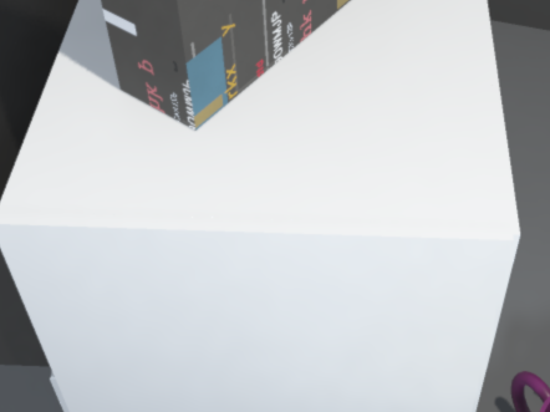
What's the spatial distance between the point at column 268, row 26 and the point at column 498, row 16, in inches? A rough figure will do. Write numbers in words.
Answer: Twenty-four inches.
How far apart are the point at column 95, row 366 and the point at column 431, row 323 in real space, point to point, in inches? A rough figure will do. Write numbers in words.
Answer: Eight inches.
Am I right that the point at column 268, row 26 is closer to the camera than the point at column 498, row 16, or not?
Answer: Yes.
